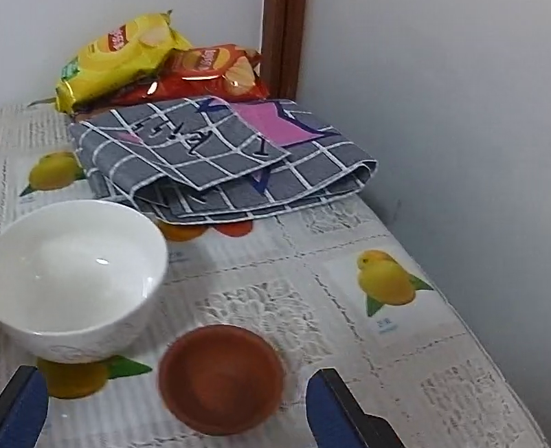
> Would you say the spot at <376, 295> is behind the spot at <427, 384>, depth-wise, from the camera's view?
yep
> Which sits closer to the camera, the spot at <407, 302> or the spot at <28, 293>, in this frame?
spot at <28, 293>
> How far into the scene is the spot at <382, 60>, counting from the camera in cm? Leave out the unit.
52.9
